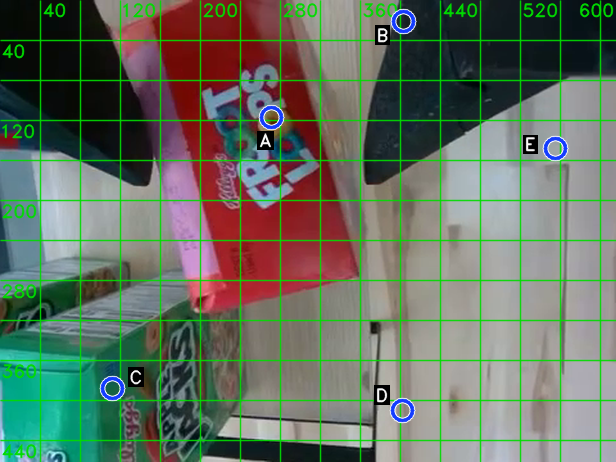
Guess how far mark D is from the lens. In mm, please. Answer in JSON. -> {"answer_mm": 373}
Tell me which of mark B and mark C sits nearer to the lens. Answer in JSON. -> {"answer": "mark B"}
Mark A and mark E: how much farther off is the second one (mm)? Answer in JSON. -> {"answer_mm": 235}
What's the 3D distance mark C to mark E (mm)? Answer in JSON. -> {"answer_mm": 337}
